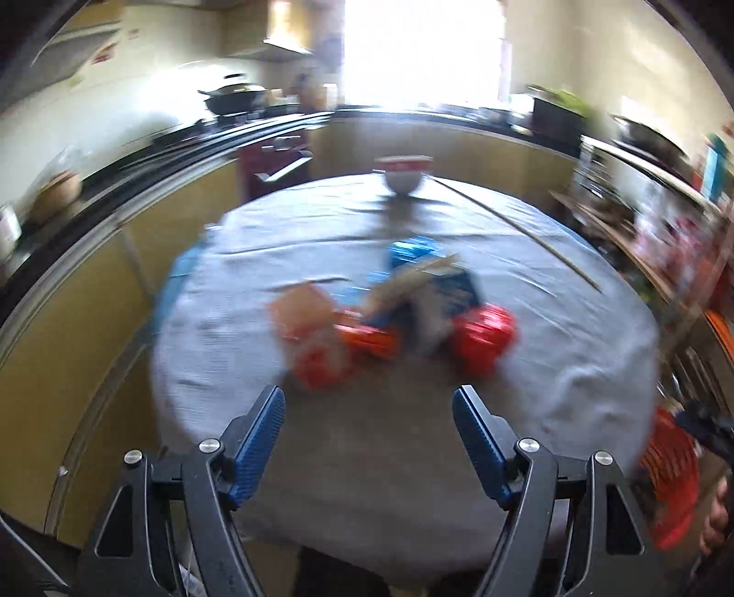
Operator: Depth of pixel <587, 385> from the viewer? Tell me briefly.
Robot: 0.237 m, roughly.
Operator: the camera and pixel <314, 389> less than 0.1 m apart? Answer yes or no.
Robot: no
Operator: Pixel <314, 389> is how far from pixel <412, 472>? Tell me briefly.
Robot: I get 0.111 m.
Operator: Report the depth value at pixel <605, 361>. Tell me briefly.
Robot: It's about 0.259 m away.
